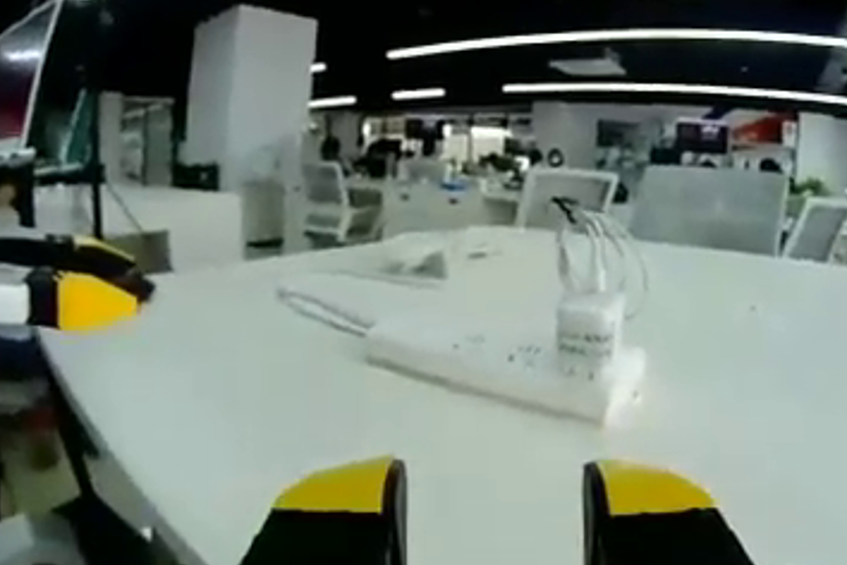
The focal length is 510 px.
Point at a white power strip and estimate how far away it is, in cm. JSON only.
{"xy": [513, 367], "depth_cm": 35.4}
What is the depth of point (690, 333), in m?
0.503
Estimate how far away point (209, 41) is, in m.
4.224
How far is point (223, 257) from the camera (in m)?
2.083
